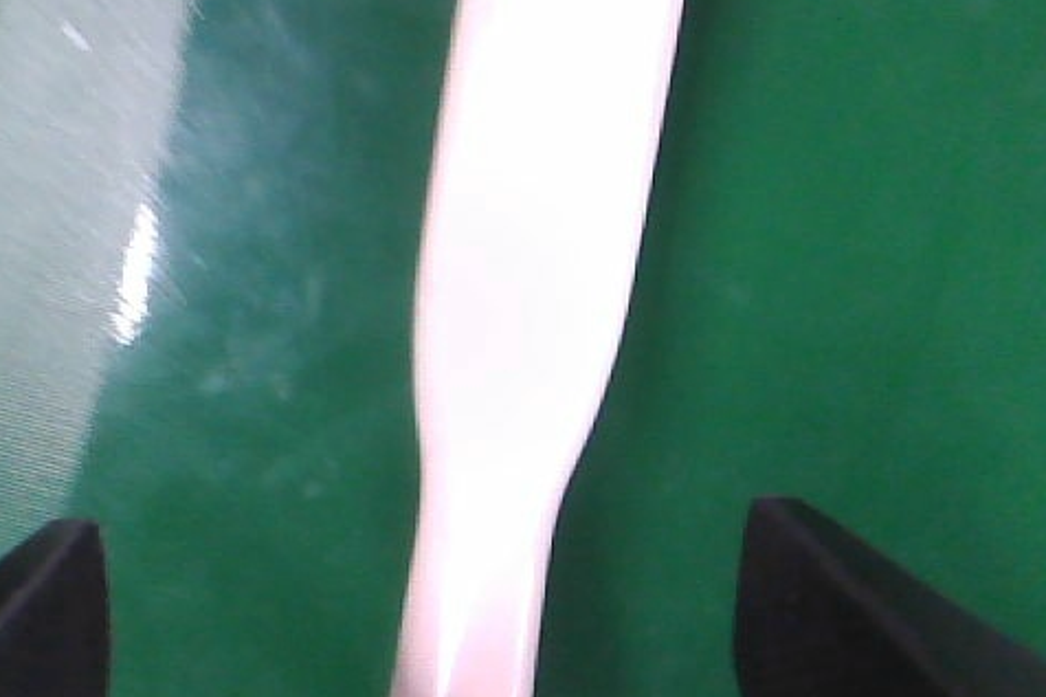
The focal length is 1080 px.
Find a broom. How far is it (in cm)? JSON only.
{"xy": [561, 157], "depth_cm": 19.6}
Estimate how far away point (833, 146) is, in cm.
25.3
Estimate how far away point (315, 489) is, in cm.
25.0
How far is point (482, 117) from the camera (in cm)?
19.7
